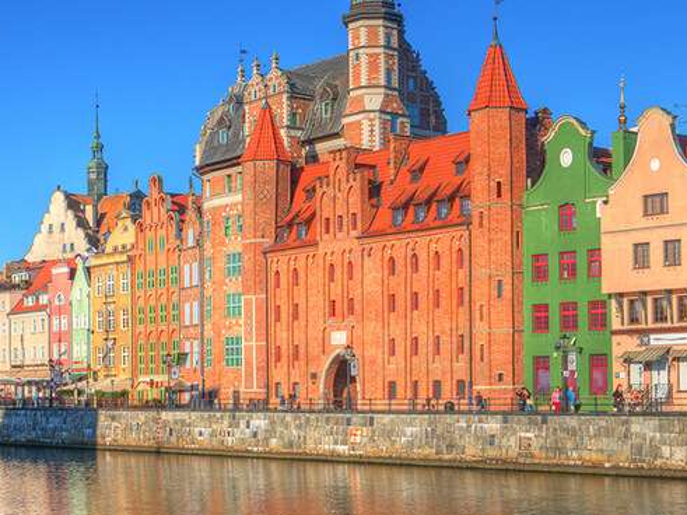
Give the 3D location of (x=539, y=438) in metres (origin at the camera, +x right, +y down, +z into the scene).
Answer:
(9.12, 8.47, 69.88)

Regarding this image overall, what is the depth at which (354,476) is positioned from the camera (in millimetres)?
71513

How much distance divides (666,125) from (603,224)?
629 centimetres

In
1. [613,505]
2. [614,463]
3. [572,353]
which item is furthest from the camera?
[572,353]

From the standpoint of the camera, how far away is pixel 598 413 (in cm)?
6830

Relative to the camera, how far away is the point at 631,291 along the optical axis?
7674cm

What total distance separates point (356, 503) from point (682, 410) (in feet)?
54.9

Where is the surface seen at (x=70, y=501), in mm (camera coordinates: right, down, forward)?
(-11954, 10718, 64165)

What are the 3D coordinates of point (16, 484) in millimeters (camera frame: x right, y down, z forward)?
(-16403, 11414, 73181)

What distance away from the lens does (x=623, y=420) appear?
66539mm

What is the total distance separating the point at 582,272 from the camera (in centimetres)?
8024

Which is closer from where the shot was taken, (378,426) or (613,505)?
(613,505)

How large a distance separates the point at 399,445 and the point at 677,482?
55.8ft

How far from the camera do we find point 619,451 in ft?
218

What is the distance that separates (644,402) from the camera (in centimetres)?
7239

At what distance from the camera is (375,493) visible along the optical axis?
63553 millimetres

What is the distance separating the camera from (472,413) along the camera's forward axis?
73.4 metres

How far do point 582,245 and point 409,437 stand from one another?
14.3 m

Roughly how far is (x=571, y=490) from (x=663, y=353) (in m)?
15.2

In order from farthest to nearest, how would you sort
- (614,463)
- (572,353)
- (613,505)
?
1. (572,353)
2. (614,463)
3. (613,505)

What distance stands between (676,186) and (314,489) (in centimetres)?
2433

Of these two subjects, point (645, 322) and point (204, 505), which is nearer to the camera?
point (204, 505)

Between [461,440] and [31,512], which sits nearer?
[31,512]
